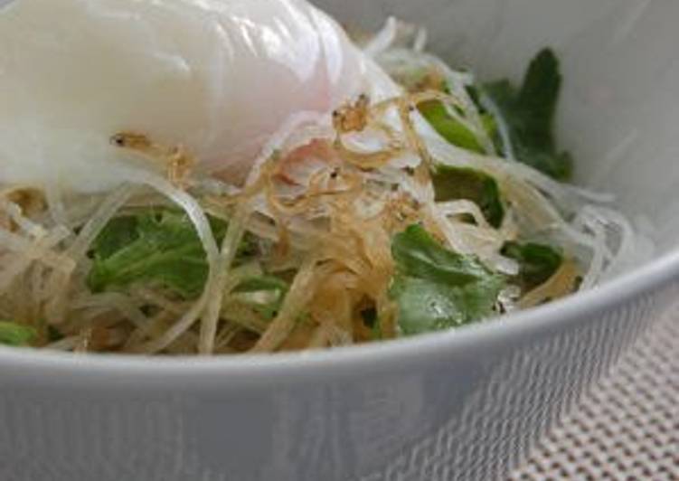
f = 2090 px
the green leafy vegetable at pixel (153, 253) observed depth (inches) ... 14.9
